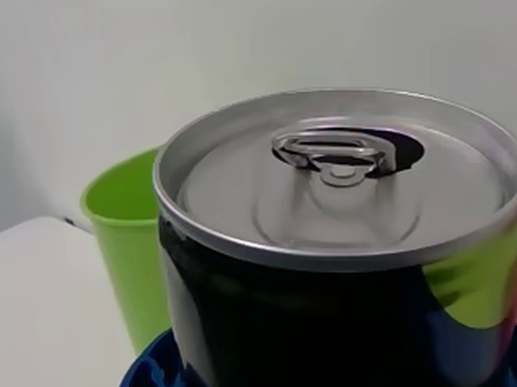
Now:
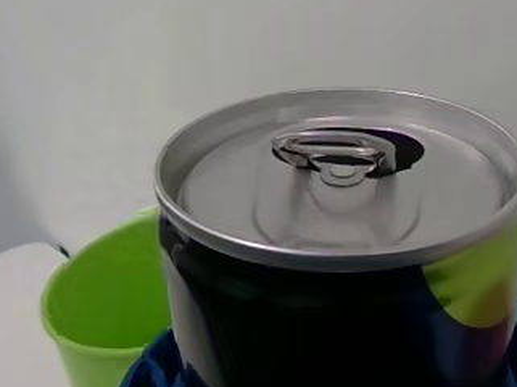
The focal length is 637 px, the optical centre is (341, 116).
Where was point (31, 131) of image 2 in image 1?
[38, 106]
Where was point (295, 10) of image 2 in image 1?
out of view
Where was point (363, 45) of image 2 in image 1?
out of view
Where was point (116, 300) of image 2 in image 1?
[136, 216]
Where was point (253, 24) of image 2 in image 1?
out of view
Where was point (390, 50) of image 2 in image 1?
out of view
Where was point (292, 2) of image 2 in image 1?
out of view
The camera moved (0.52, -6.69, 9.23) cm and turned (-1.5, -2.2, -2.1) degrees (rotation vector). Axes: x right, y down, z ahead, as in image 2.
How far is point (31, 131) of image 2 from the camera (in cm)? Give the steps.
In image 1: (38, 106)
Lens distortion: small
Corrected for the turn = (38, 106) rotated by (1.5, 2.2, 2.1) degrees = (68, 79)
Disparity in y = 79 - 131 = -52 px
Pixels from centre = 79 - 116 = -37 px
Depth = (focal length * move down - pixels from centre * move ahead) / disparity = (637 * (-6.69) - (-37) * 9.23) / (-52) = (-4261.53 - (-341.51)) / (-52) = -3920.02 / (-52) = 75.4 cm
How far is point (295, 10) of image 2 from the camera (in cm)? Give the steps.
In image 1: out of view, so can't triangulate
Estimated depth ~ 38.6 cm
